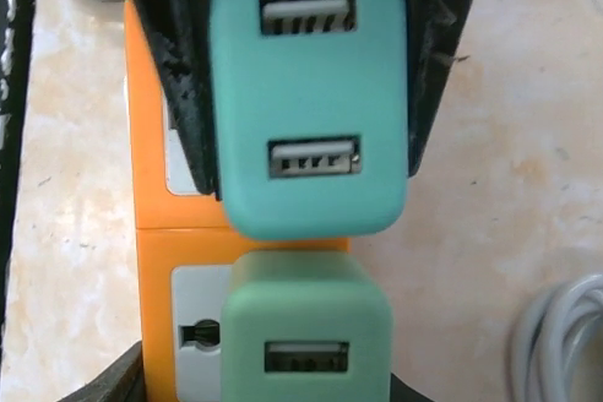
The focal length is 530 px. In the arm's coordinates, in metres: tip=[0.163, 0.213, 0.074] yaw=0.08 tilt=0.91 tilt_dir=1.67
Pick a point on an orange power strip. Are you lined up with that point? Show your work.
Orange power strip: at (186, 237)
Spot straight below the gripper: (254, 353)
Offset right in the picture ≈ -0.014 m
Offset up in the picture ≈ 0.028 m
Picture right, in the arm's axes = (cos(yaw), sin(yaw)) = (cos(0.08), sin(0.08)) = (0.997, 0.080)
Picture up, in the arm's axes = (-sin(yaw), cos(yaw)) = (-0.080, 0.997)
Move = offset right · picture right + offset up · picture up = -0.014 · (0.997, 0.080) + 0.028 · (-0.080, 0.997) = (-0.016, 0.027) m
New position = tip + move = (0.163, 0.213) + (-0.016, 0.027) = (0.147, 0.240) m
Distance to move = √((-0.016)² + 0.027²) = 0.031 m
Lined up (within 0.02 m)? 0.031 ≥ 0.02, so no
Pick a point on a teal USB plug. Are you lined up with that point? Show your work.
Teal USB plug: at (309, 68)
Spot straight below the gripper: (254, 353)
Offset right in the picture ≈ 0.009 m
Offset up in the picture ≈ 0.043 m
Picture right, in the arm's axes = (cos(yaw), sin(yaw)) = (cos(0.08), sin(0.08)) = (0.997, 0.080)
Picture up, in the arm's axes = (-sin(yaw), cos(yaw)) = (-0.080, 0.997)
Move = offset right · picture right + offset up · picture up = 0.009 · (0.997, 0.080) + 0.043 · (-0.080, 0.997) = (0.006, 0.044) m
New position = tip + move = (0.163, 0.213) + (0.006, 0.044) = (0.169, 0.257) m
Distance to move = √(0.006² + 0.044²) = 0.044 m
Lined up (within 0.02 m)? 0.044 ≥ 0.02, so no
